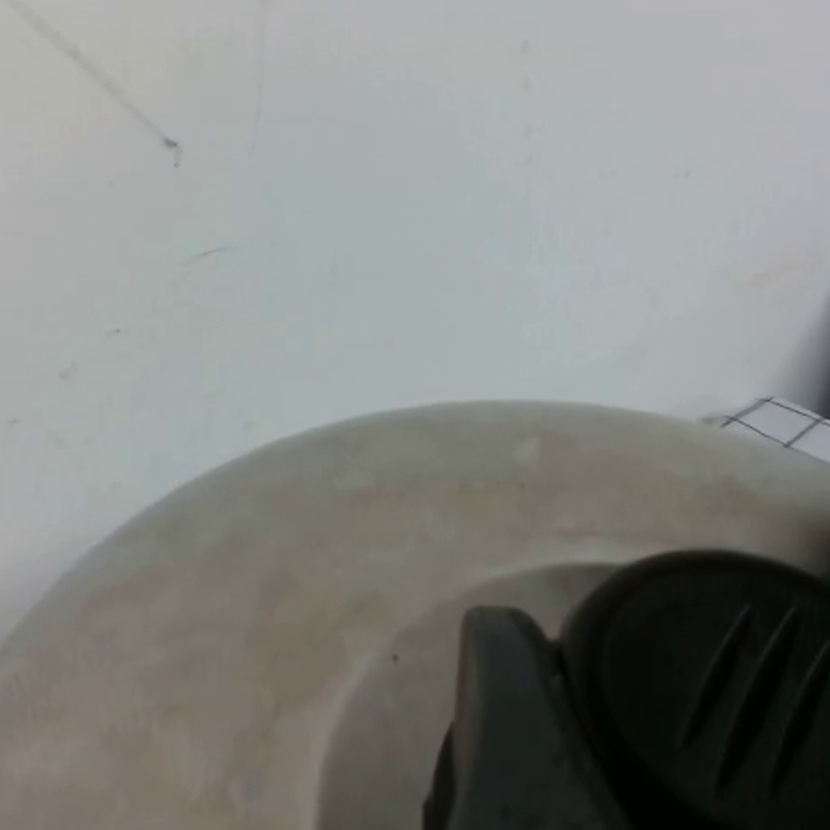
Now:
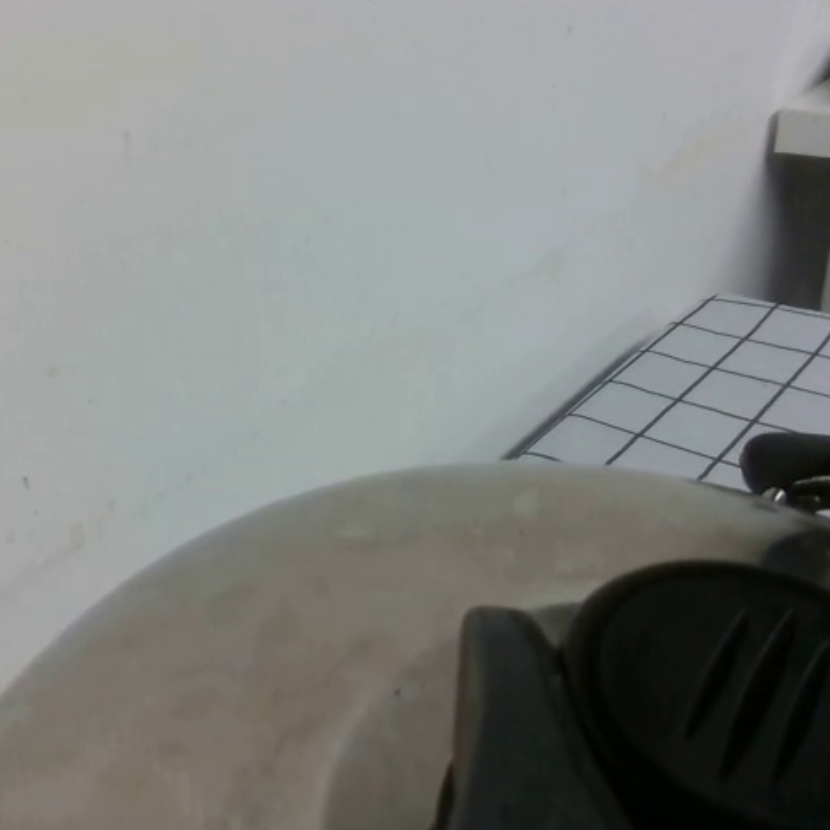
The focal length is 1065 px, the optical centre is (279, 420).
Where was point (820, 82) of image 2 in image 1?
out of view
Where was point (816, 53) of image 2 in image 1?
out of view
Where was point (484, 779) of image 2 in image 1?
on the gripper
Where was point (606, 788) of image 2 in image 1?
on the gripper
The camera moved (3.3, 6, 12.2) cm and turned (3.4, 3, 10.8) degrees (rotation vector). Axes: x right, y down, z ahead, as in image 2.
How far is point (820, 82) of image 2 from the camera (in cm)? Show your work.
Match in image 1: out of view, so can't triangulate
Depth by eye ≈ 77.0 cm
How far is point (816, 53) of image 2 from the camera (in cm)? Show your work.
Match in image 1: out of view, so can't triangulate
Depth by eye ≈ 75.4 cm
